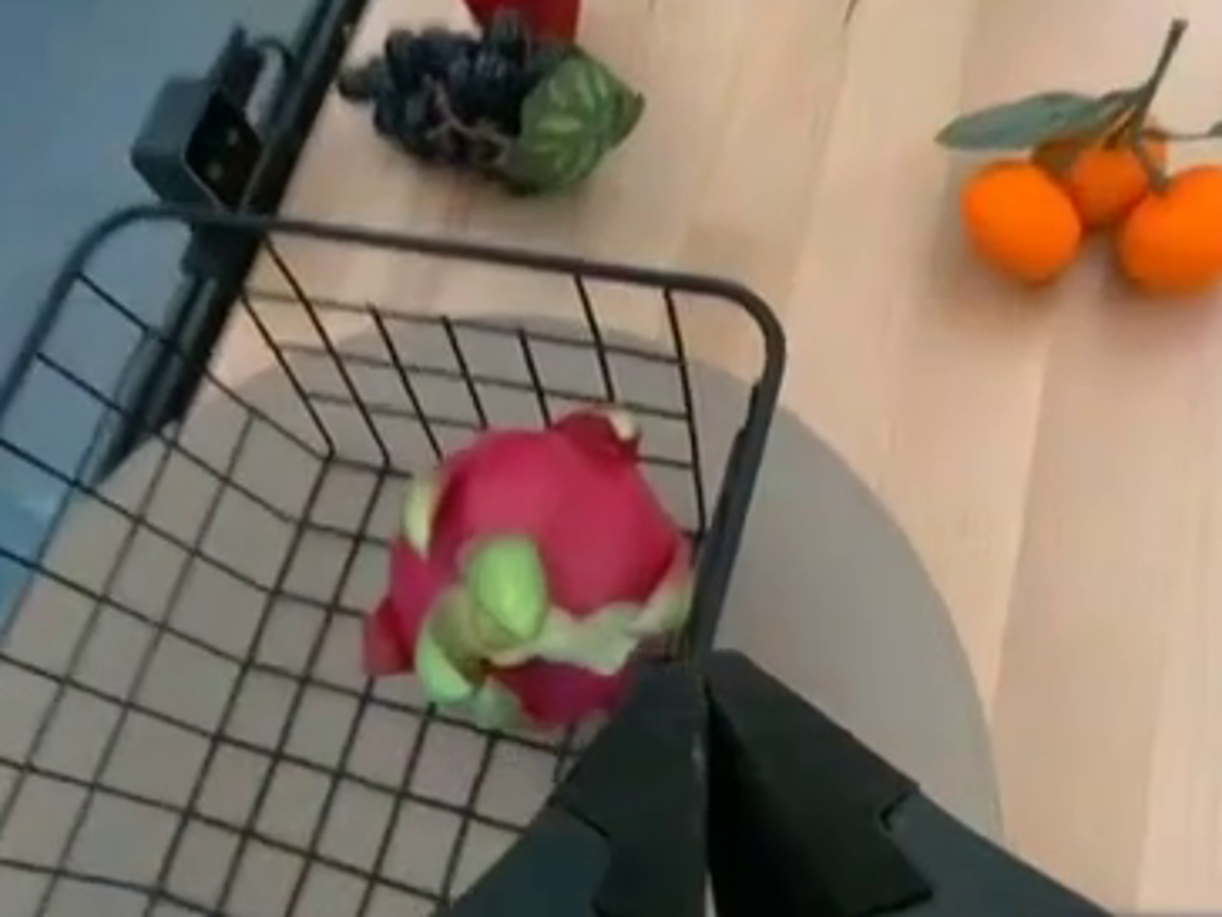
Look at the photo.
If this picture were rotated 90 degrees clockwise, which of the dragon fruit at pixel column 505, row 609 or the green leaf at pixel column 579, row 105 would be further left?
the dragon fruit
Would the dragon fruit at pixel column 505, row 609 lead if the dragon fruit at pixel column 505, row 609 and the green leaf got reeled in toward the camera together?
yes
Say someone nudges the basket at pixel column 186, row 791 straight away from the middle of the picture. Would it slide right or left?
left
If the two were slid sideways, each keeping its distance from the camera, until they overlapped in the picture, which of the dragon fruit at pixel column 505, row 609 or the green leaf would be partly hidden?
the green leaf
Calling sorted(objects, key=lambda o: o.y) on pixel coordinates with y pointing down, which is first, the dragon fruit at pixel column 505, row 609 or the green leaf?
the green leaf
